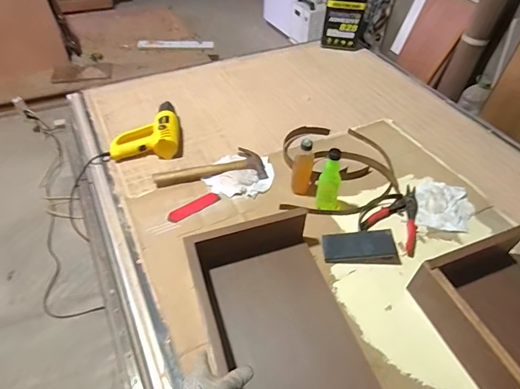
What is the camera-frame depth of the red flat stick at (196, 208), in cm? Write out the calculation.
Edges: (167, 220), (218, 195)
Physical size across the view ≈ 15.6 cm
Size in the image = √((218 − 167)² + (220 − 195)²) = 57 px
Focal length ≈ 360 px
Depth = focal length × physical size ÷ size in the image = 360 × 15.6 ÷ 57 = 98.5 cm
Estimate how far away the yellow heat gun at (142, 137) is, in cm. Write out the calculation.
Edges: (111, 159), (176, 112)
Physical size across the view ≈ 26.0 cm
Size in the image = √((176 − 111)² + (159 − 112)²) = 80 px
Depth = focal length × physical size ÷ size in the image = 360 × 26.0 ÷ 80 = 117.0 cm
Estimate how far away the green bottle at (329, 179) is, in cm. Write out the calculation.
Edges: (330, 149), (327, 210)
Physical size across the view ≈ 15.8 cm
Size in the image = √((330 − 327)² + (210 − 149)²) = 61 px
Depth = focal length × physical size ÷ size in the image = 360 × 15.8 ÷ 61 = 93.2 cm
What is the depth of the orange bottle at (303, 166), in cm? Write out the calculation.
Edges: (307, 137), (297, 195)
Physical size across the view ≈ 15.8 cm
Size in the image = √((307 − 297)² + (195 − 137)²) = 59 px
Depth = focal length × physical size ÷ size in the image = 360 × 15.8 ÷ 59 = 96.4 cm
